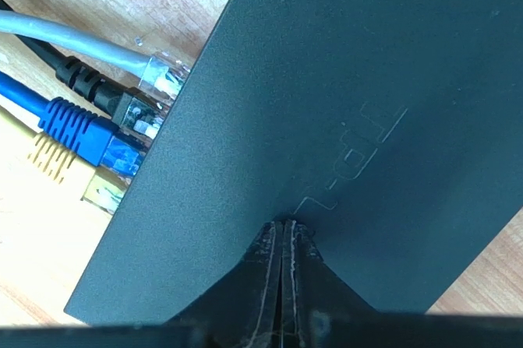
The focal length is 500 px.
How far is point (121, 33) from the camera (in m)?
0.169
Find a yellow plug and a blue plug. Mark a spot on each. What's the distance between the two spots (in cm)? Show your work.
Yellow plug: pixel (58, 159), depth ≈ 15.6 cm
Blue plug: pixel (82, 130), depth ≈ 15.3 cm
Offset in the image plane ≈ 1.2 cm
Depth offset = 15.6 − 15.3 = 0.3 cm
Total distance = √(offset in the image plane² + depth offset²) = √(1.2² + 0.3²) = 1.2 cm
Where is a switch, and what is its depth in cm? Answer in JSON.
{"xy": [374, 75], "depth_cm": 13.3}
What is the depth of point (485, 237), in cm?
14.6
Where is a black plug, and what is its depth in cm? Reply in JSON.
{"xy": [96, 86], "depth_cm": 15.4}
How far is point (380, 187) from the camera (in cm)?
14.3
